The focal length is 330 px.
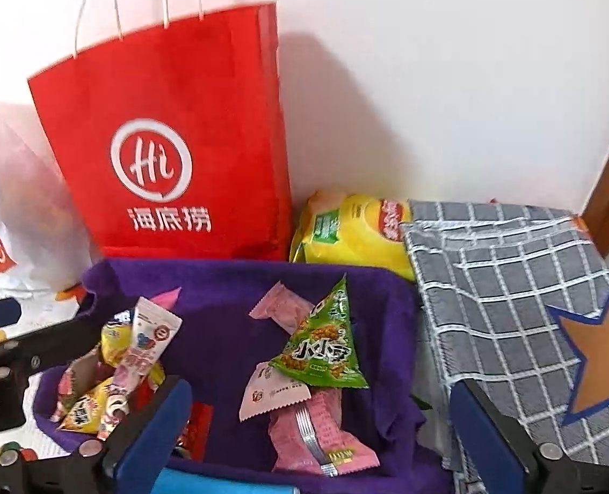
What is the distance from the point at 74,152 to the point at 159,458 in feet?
0.963

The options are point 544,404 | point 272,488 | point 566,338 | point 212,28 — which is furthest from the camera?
point 566,338

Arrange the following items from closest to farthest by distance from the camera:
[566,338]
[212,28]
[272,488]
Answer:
[272,488] < [212,28] < [566,338]

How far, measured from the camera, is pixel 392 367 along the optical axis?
0.244m

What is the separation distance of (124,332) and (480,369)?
0.286 m

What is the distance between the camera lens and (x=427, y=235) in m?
0.316

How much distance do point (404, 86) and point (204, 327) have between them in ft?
1.055

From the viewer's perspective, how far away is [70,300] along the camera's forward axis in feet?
1.119

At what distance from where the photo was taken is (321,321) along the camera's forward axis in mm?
232

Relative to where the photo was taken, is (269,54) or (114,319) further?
(114,319)

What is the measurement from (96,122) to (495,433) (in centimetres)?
32.7

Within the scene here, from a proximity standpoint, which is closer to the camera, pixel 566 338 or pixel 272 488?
pixel 272 488

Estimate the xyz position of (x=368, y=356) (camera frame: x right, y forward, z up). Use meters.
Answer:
(0.056, 0.273, -0.095)

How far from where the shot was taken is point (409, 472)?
174mm

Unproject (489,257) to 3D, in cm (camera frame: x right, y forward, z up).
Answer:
(19.7, 31.5, -0.6)

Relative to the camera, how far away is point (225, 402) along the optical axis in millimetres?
251

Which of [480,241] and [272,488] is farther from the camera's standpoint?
[480,241]

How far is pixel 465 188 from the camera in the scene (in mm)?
389

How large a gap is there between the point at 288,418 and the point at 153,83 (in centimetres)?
26.2

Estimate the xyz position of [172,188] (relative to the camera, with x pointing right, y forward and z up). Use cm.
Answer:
(-11.9, 28.1, 5.5)

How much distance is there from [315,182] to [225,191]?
0.486 feet

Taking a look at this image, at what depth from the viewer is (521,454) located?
0.185ft

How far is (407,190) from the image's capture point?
0.396 metres
